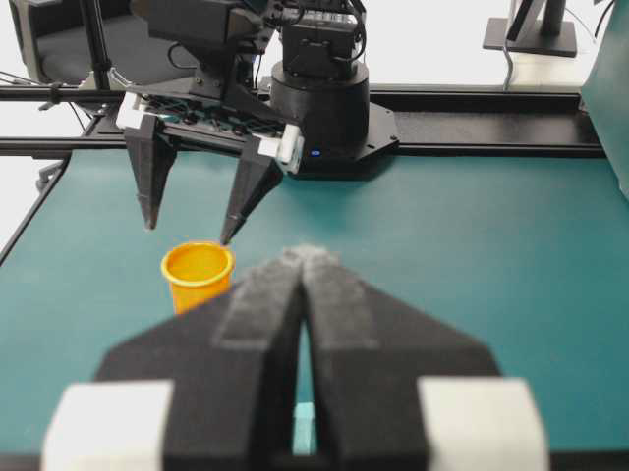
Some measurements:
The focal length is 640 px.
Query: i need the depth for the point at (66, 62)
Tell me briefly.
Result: Its depth is about 72.2 in.
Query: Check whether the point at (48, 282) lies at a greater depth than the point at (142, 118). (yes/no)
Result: Yes
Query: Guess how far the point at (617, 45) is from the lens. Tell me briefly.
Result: 31.3 in.
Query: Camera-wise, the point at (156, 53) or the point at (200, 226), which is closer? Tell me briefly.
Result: The point at (200, 226) is in front.
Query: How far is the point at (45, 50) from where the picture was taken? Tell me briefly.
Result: About 74.8 in from the camera.
